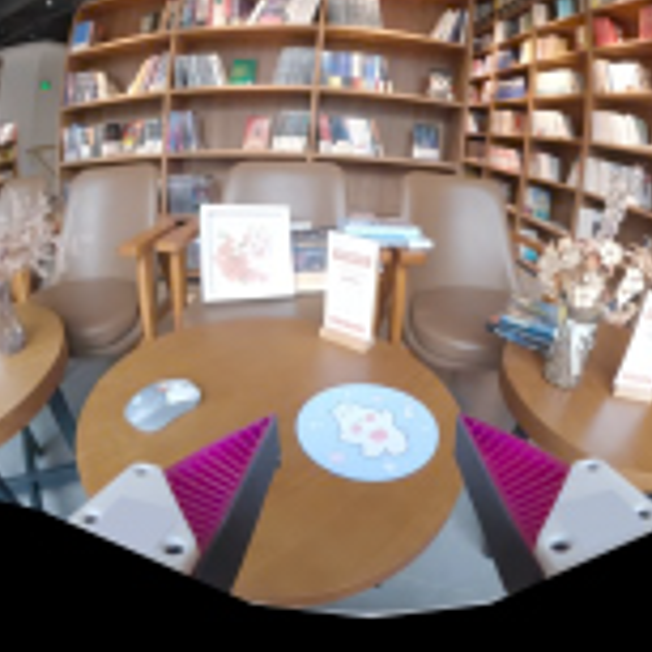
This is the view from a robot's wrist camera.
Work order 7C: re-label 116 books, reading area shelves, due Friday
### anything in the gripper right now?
No, the jaws are open and not holding anything.

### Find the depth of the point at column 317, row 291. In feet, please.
3.8 ft

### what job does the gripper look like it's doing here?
It looks set to move the computer mouse onto the round blue mouse pad, though it hasn't grabbed anything yet.

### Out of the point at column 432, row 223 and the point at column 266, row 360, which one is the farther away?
The point at column 432, row 223

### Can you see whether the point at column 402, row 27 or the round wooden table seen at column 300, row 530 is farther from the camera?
The point at column 402, row 27

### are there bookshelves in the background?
Yes, there are shelves full of books along the back.

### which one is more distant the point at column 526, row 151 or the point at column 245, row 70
The point at column 526, row 151

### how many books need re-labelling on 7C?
Work order 7C calls for 116 books to be re-labelled.

